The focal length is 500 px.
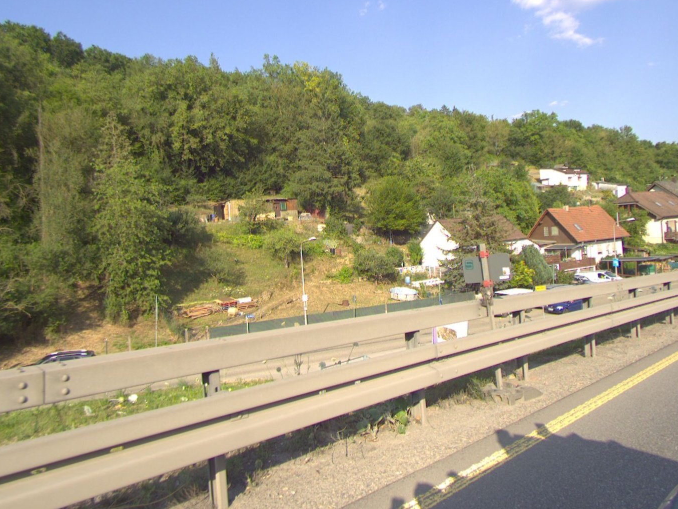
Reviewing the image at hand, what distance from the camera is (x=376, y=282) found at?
5415 cm

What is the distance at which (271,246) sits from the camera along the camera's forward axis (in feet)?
184

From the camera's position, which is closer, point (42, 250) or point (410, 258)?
point (42, 250)

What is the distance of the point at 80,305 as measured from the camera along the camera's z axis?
36.7 m

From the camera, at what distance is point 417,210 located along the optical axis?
64.3m

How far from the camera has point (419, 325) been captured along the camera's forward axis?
40828 mm

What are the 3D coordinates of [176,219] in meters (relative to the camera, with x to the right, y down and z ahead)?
(-16.19, -3.35, 48.15)

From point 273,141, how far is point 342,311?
132ft

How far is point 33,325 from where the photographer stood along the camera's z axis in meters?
31.5

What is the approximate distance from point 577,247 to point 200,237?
159 ft

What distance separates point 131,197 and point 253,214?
23546 mm

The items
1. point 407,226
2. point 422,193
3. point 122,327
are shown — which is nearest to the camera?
point 122,327

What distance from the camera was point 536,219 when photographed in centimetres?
7685

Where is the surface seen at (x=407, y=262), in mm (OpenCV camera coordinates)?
(8131, 946, 60693)

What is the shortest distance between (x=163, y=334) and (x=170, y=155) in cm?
4276

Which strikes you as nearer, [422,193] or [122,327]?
[122,327]

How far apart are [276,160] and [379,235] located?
20.5 m

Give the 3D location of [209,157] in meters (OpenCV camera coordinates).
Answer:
(-17.47, -12.62, 65.27)

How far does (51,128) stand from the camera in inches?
1486

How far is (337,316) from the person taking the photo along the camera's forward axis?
38789mm

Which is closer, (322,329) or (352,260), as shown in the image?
(322,329)

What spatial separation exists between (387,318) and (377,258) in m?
12.7

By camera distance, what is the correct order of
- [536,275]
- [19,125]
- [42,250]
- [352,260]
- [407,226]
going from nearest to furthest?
[42,250]
[19,125]
[536,275]
[352,260]
[407,226]
